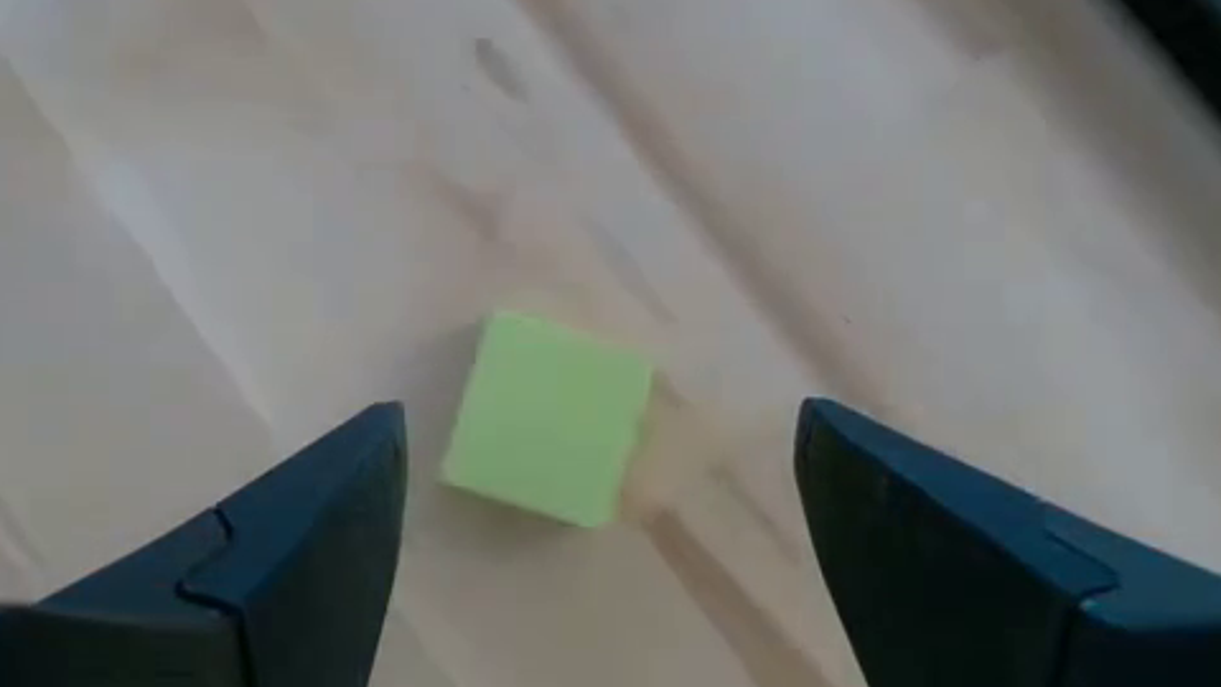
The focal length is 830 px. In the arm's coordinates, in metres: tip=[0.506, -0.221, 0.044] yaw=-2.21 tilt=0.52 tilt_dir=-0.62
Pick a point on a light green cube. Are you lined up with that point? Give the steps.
Light green cube: pixel (550, 418)
Going straight down, the gripper lands at: (597, 433)
Gap right in the picture ≈ -0.008 m
Gap up in the picture ≈ 0.003 m
Picture right, in the arm's axes = (cos(yaw), sin(yaw)) = (cos(-2.21), sin(-2.21)) = (-0.597, -0.803)
Picture up, in the arm's axes = (-sin(yaw), cos(yaw)) = (0.803, -0.597)
Move = gap right × picture right + gap up × picture up = -0.008 × (-0.597, -0.803) + 0.003 × (0.803, -0.597) = (0.007, 0.005) m
Target = tip + move = (0.506, -0.221) + (0.007, 0.005) = (0.513, -0.216) m
Length of the move = √(0.007² + 0.005²) = 0.009 m
Lined up (within 0.02 m)? 0.009 < 0.02, so yes
